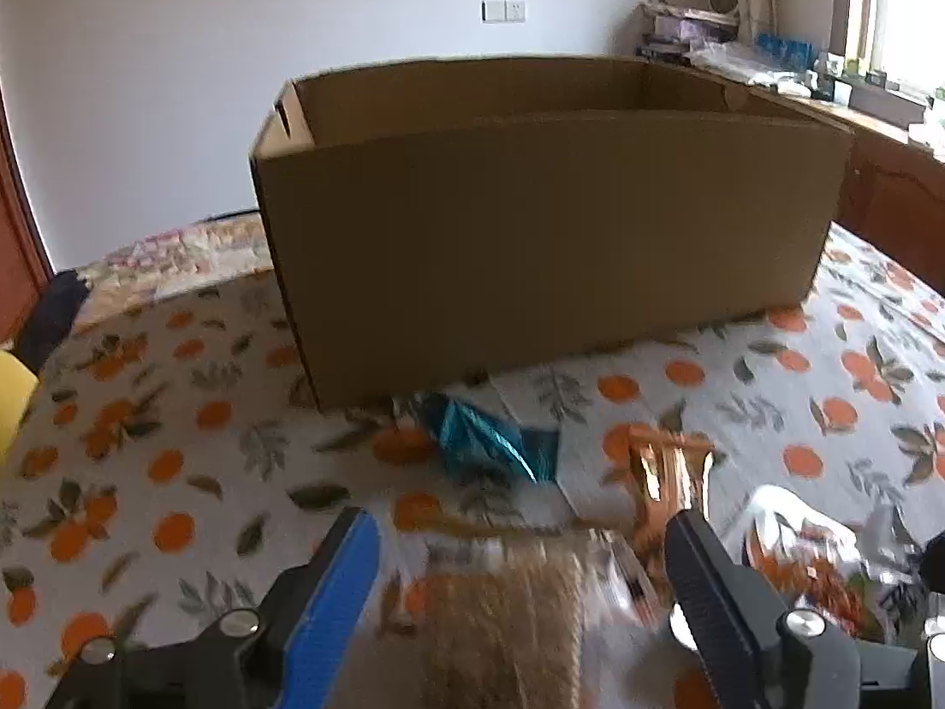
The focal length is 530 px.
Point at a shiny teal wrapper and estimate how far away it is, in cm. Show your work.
Location: (484, 436)
Endpoints: (422, 426), (556, 468)
Size in pixels = √((556 - 422)² + (468 - 426)²) = 140 px
Physical size ≈ 5.5 cm
Distance = focal length × physical size / size in pixels = 530 × 5.5 / 140 = 20.8 cm
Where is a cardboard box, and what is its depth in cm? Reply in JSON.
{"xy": [552, 226], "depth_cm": 20.7}
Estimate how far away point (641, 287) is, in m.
0.248
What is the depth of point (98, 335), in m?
0.279
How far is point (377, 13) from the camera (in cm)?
145.7
